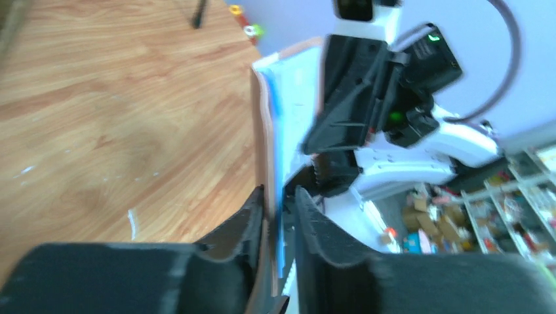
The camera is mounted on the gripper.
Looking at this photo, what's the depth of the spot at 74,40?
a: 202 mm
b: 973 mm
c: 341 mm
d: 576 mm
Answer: c
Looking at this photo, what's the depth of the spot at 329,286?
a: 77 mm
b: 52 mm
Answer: b
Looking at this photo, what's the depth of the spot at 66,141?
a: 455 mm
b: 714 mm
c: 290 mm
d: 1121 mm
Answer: c
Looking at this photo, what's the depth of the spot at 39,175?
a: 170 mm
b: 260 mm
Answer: b
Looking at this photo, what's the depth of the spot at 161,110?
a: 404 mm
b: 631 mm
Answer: a
